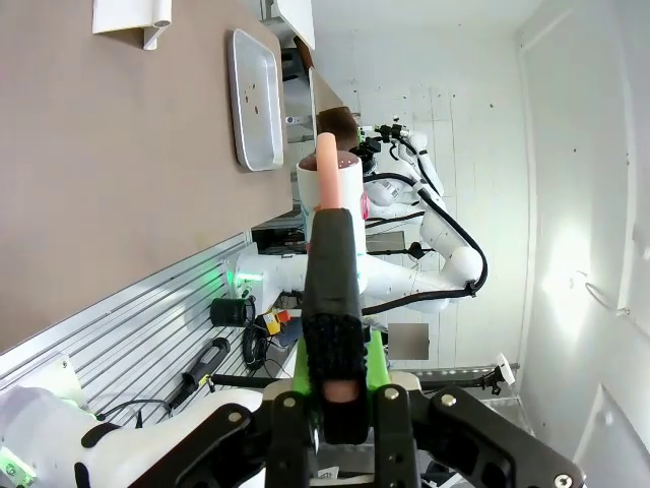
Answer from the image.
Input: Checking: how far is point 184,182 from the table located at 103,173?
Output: 203 mm.
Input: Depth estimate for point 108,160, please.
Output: 414 mm.
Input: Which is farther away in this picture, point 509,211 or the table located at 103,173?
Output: Point 509,211.
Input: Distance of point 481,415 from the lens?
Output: 94 mm.
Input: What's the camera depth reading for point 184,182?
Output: 603 mm.
